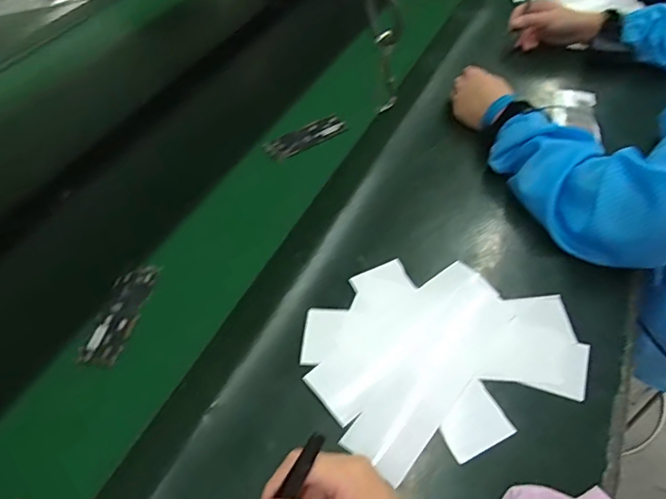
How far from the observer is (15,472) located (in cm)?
41.9

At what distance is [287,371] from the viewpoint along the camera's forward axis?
18.72 inches

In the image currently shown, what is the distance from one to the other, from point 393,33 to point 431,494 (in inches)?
14.02

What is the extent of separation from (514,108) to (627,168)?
0.674 ft

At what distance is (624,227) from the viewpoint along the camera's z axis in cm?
49.0

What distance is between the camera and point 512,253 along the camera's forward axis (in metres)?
0.553

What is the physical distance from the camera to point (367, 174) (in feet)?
2.074

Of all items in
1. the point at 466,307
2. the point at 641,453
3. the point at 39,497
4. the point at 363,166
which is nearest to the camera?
the point at 39,497

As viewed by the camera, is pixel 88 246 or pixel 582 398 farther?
pixel 88 246

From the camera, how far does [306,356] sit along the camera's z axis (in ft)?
1.628

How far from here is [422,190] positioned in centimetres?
62.0

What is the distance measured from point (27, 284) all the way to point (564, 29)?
84.8cm

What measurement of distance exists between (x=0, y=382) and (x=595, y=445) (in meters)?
0.594

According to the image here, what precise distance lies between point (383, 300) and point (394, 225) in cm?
9.9

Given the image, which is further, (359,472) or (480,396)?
(480,396)

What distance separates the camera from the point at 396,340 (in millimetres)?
506

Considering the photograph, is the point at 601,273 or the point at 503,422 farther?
the point at 601,273

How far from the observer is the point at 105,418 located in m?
0.467

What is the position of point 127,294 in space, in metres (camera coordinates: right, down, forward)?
(-0.223, 0.049, 0.554)

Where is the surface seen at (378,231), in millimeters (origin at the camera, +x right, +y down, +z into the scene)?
(54, -21, 576)

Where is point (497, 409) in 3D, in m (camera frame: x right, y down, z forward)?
(0.152, 0.147, 0.446)

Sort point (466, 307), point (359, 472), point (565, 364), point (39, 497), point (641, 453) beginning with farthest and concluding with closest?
1. point (641, 453)
2. point (466, 307)
3. point (565, 364)
4. point (39, 497)
5. point (359, 472)

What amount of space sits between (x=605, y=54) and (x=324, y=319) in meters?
0.629
